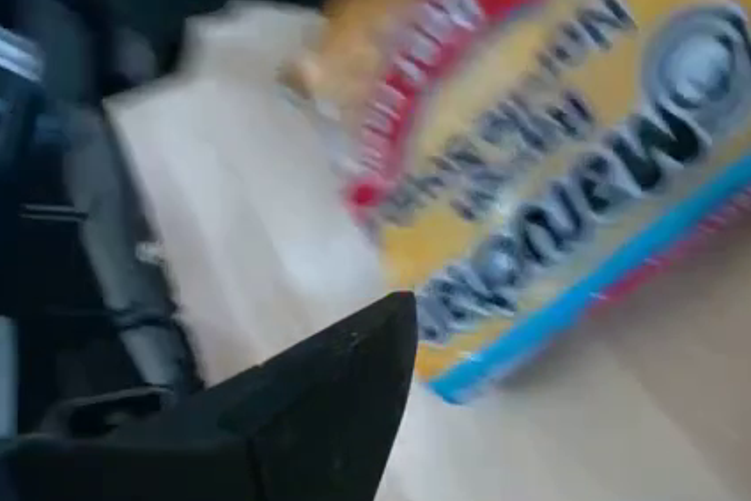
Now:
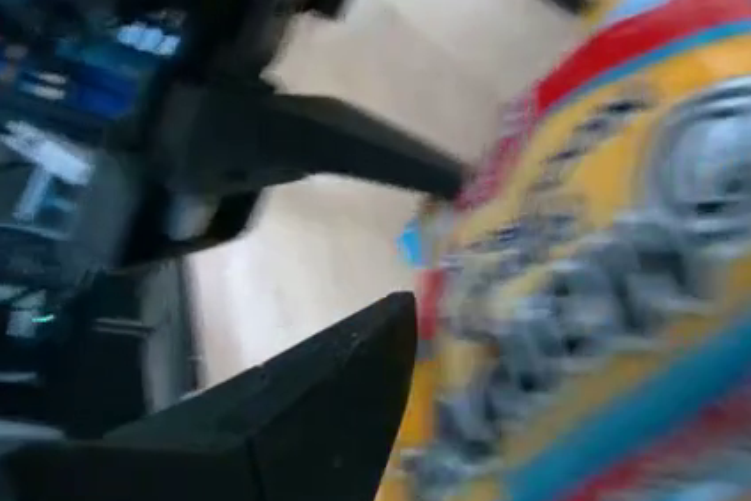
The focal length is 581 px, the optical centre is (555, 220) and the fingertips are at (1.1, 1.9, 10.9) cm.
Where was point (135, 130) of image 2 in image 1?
out of view
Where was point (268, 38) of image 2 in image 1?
out of view
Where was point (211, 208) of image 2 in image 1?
[148, 45]
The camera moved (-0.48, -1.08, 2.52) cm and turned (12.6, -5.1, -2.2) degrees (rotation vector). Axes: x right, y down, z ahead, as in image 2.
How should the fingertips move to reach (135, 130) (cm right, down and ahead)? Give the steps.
Same point in image 1: out of view, so can't triangulate
Depth by eye: about 14.5 cm
Right of the camera = (x - centre x) * depth / focal length = (135 - 555) * 14.5 / 581 = -10.5 cm
Down from the camera = (y - centre y) * depth / focal length = (130 - 220) * 14.5 / 581 = -2.2 cm
From the fingertips = (right, down, depth) - fingertips = (-10.5, -2.2, 14.5) - (1.1, 1.9, 10.9) = (-11.6, -4.1, 3.6) cm
Would closing now pinch that exact spot? no
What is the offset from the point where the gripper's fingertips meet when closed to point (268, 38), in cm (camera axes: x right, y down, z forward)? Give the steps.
Same point in image 1: out of view, so can't triangulate
Depth by eye: about 15.3 cm
Right of the camera = (x - centre x) * depth / focal length = (268 - 555) * 15.3 / 581 = -7.6 cm
Down from the camera = (y - centre y) * depth / focal length = (38 - 220) * 15.3 / 581 = -4.8 cm
From the fingertips = (right, down, depth) - fingertips = (-7.6, -4.8, 15.3) - (1.1, 1.9, 10.9) = (-8.7, -6.7, 4.4) cm
Would closing now pinch that exact spot? no
